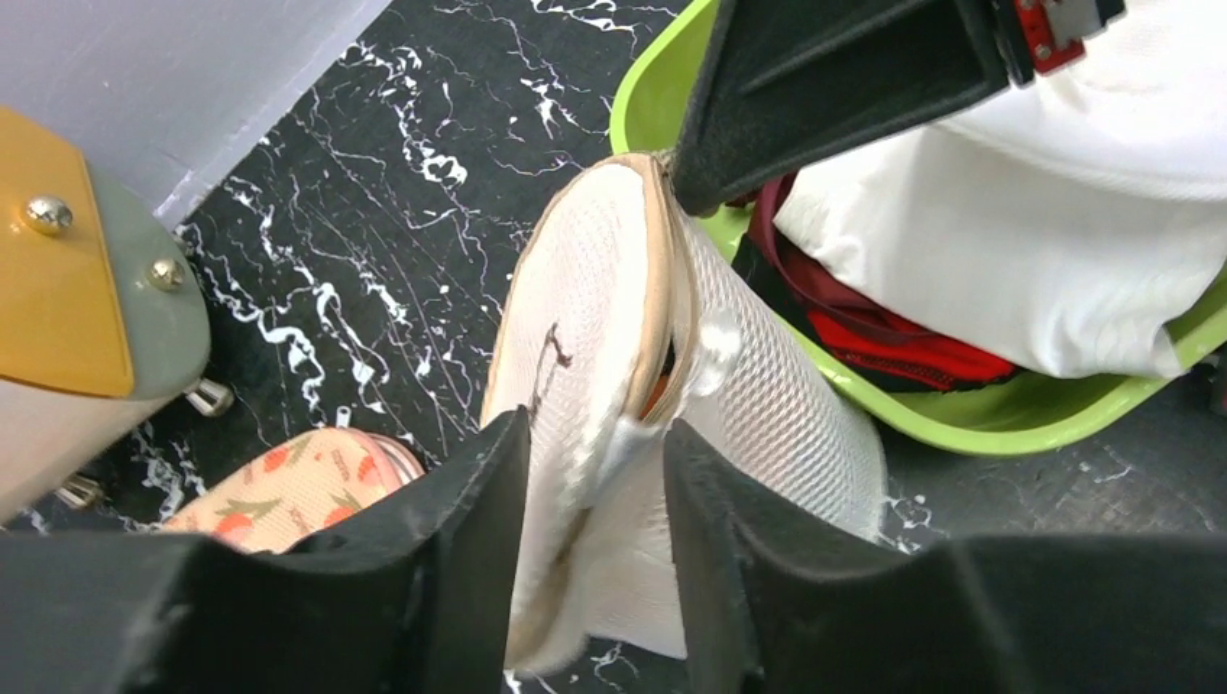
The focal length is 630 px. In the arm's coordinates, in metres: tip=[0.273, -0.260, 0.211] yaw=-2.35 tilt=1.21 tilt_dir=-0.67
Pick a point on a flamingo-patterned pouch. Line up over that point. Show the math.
Flamingo-patterned pouch: pixel (339, 469)
Spot straight below the gripper: (594, 431)
Offset right in the image ≈ -0.213 m
Offset up in the image ≈ 0.022 m (as if seen from straight overhead; perspective puts the point's pixel below the landing spot)
Image right, in the arm's axes = (cos(yaw), sin(yaw)) = (cos(-2.35), sin(-2.35)) = (-0.703, -0.711)
Image up, in the arm's axes = (-sin(yaw), cos(yaw)) = (0.711, -0.703)
Move = offset right · image right + offset up · image up = -0.213 · (-0.703, -0.711) + 0.022 · (0.711, -0.703) = (0.165, 0.136) m
Goal = tip + move = (0.273, -0.260) + (0.165, 0.136) = (0.438, -0.124) m
Distance to move = √(0.165² + 0.136²) = 0.214 m
Lined up already (within 0.02 m)? 0.214 ≥ 0.02, so no
